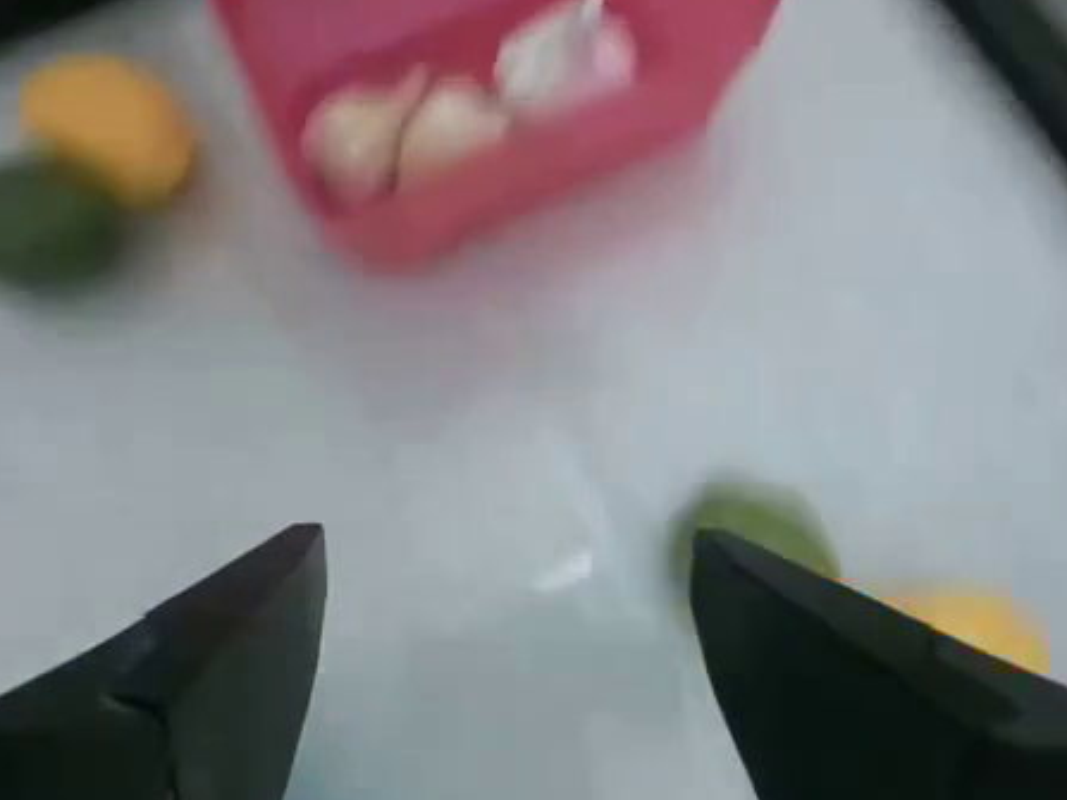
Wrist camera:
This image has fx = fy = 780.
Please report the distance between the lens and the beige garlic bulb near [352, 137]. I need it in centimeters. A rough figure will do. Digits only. 27
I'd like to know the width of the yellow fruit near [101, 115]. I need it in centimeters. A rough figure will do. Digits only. 4
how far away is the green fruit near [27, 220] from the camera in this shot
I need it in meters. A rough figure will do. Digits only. 0.30
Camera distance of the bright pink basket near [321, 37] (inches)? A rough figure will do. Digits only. 13
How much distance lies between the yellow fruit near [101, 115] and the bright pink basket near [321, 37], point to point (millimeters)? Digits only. 96
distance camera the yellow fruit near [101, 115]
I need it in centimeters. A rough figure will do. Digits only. 30
